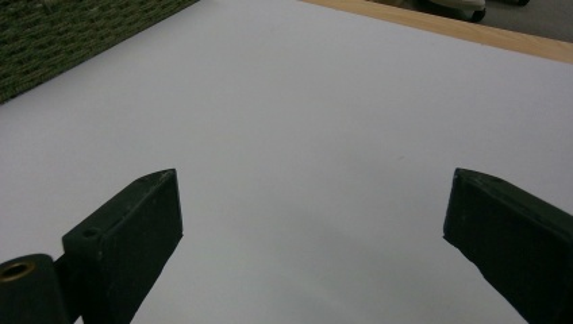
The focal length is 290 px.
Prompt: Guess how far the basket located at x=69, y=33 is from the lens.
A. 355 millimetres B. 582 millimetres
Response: A

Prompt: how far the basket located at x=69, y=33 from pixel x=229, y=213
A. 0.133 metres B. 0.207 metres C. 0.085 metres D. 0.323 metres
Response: D

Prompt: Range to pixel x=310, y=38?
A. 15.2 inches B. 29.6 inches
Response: A

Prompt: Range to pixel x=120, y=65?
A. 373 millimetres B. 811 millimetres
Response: A

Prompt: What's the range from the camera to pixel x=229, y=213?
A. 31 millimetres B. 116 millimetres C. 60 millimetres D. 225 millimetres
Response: D

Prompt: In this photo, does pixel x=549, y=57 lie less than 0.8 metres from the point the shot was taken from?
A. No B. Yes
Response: B

